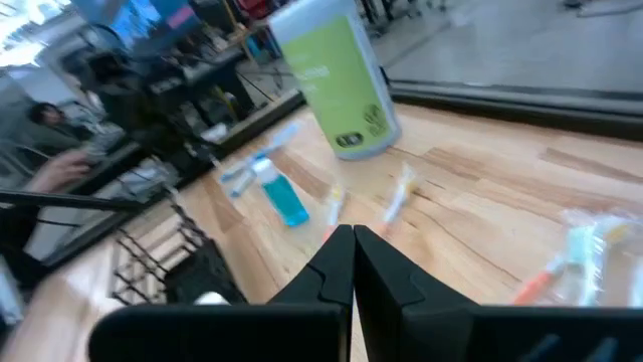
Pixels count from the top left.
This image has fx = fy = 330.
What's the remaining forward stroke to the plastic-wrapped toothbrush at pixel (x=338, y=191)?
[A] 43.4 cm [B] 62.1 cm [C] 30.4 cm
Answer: [C]
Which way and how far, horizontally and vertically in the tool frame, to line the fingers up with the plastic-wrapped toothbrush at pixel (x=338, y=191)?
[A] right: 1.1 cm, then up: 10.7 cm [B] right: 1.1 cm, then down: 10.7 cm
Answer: [B]
